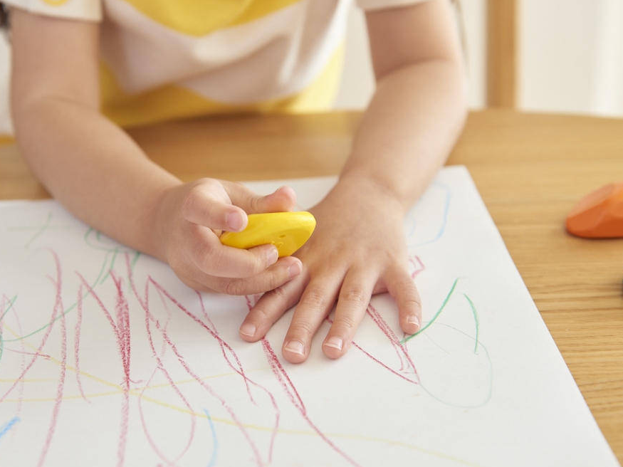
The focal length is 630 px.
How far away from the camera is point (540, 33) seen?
1.21m

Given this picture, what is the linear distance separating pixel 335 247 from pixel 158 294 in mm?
97

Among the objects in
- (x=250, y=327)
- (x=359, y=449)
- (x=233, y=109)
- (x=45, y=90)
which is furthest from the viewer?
(x=233, y=109)

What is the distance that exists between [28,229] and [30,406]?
17 centimetres

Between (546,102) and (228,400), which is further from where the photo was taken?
(546,102)

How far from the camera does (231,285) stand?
31 centimetres

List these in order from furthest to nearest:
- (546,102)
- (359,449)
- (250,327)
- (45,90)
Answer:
(546,102)
(45,90)
(250,327)
(359,449)

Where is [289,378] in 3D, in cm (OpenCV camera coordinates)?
(-1, 6, 27)

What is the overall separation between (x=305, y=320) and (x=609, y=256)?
0.56ft

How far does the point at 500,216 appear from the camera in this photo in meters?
0.39

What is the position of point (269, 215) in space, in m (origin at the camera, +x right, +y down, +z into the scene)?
(-0.02, -0.01, 0.29)

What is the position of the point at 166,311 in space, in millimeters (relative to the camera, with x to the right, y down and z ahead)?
(-72, 39, 313)

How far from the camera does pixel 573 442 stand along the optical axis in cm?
23

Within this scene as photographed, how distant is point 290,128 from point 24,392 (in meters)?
0.34

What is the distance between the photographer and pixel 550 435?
237 millimetres

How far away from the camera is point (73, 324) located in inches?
11.9

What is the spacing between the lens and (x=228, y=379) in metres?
0.27

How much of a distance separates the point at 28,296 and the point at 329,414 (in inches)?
7.0

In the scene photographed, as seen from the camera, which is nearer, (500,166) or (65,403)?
(65,403)

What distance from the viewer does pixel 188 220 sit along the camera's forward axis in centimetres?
30

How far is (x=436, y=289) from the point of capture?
0.32 m

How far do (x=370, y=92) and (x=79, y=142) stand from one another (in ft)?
2.89

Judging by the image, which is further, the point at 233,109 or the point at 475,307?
the point at 233,109
